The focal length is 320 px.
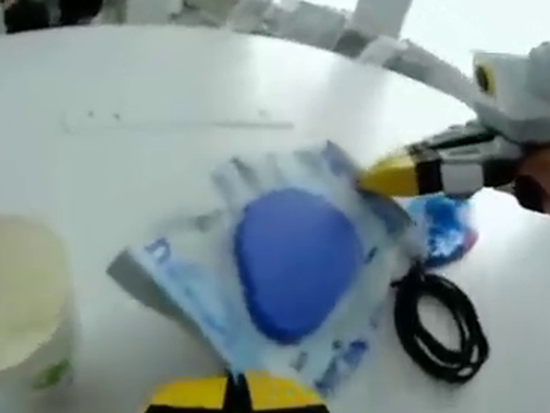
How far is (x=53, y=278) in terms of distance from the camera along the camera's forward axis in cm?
9.3

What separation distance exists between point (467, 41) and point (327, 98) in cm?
219.6

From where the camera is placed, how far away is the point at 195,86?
44.5 centimetres

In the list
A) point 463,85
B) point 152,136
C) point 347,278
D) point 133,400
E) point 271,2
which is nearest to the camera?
point 133,400

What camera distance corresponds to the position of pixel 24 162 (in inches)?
9.00

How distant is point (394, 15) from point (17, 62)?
2832mm

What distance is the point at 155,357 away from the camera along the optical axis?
153 mm

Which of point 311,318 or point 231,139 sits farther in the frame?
point 231,139

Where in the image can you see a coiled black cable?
[440, 329]

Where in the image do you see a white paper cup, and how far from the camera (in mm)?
(2,291), 82 mm

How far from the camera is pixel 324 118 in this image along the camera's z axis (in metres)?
0.499

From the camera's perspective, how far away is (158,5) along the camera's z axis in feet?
7.580

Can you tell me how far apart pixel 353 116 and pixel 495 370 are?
459 mm

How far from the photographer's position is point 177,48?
0.594m

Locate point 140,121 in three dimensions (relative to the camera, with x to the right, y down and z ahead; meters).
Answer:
(-0.148, -0.099, 0.330)

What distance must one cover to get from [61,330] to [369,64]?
1.390 metres

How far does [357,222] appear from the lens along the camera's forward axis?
0.226 metres

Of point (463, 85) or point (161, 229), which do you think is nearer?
point (161, 229)

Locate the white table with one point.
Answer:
(116, 95)

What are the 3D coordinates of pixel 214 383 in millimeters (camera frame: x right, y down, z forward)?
(-19, 59, 94)
